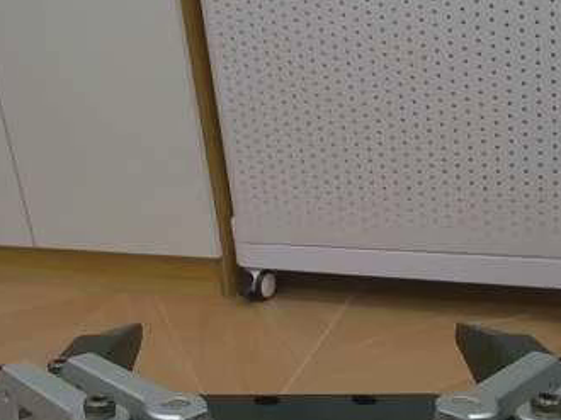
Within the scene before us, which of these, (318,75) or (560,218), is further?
(318,75)

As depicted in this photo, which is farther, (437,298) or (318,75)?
(437,298)

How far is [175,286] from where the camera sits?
1.186m

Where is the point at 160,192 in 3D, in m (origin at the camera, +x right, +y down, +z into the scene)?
(-0.196, -0.028, 1.093)

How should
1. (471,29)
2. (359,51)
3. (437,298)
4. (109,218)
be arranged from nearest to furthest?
(471,29) → (359,51) → (437,298) → (109,218)

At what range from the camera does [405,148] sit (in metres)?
0.911

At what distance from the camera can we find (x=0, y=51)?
1124mm

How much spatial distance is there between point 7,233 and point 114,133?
0.357 m

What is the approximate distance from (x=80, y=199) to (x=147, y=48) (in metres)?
0.316

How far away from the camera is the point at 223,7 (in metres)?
0.948

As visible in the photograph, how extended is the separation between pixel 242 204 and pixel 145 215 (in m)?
0.181

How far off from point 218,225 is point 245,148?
0.140 m

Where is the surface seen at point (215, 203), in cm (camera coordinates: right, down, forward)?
(-10.4, -1.1, 106.3)

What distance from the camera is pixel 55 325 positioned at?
1111mm

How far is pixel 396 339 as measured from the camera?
94.0cm

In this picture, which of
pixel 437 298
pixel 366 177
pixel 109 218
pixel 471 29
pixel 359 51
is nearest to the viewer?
pixel 471 29

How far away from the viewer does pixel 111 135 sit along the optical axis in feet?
3.580

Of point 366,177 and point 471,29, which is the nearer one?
point 471,29

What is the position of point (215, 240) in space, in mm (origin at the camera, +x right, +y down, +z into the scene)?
(-106, 49, 1085)

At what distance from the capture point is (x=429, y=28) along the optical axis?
842 millimetres

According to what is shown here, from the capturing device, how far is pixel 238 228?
3.523 ft

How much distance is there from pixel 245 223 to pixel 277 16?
32.8 cm

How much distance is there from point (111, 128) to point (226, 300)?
34.0 cm
